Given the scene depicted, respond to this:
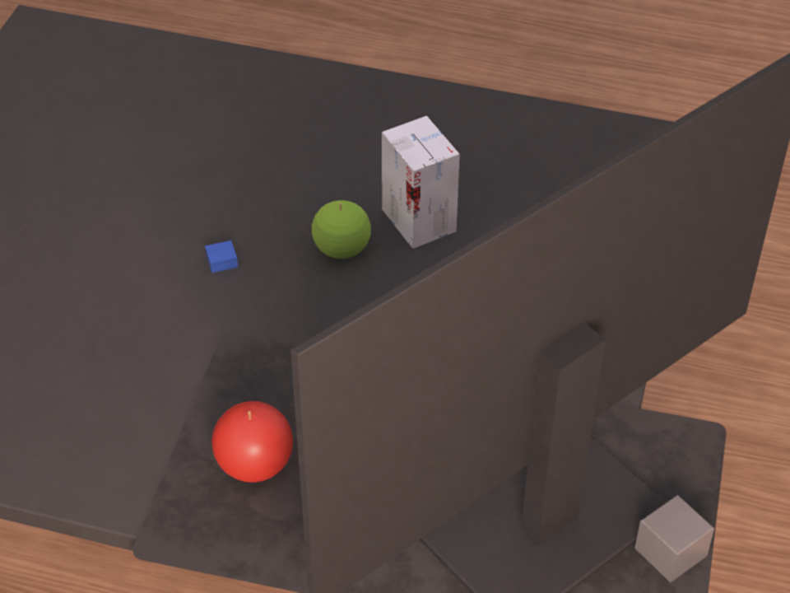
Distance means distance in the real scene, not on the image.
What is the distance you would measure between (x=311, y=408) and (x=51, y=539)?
52.76 inches

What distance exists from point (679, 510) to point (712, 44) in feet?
6.189

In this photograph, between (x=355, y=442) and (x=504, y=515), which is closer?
(x=355, y=442)

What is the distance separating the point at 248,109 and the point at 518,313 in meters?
0.813

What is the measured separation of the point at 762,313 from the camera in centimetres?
270.1

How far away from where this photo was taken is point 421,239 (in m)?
1.821

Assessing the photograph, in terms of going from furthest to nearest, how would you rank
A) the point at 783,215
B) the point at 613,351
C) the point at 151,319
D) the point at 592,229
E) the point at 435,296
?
the point at 783,215
the point at 151,319
the point at 613,351
the point at 592,229
the point at 435,296

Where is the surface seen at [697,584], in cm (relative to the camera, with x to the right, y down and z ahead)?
(29.5, 28.1, 151.3)

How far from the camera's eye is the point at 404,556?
1534 mm

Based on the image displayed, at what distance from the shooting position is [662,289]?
1.433 m

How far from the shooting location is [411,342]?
119.6 centimetres

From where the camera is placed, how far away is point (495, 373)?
1.317 m

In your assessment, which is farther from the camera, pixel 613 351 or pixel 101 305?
pixel 101 305

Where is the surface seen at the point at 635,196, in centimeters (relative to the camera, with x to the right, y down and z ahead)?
(20.1, -8.4, 129.4)

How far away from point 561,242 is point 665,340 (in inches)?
11.47

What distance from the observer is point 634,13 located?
10.763ft

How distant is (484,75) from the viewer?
3141 millimetres
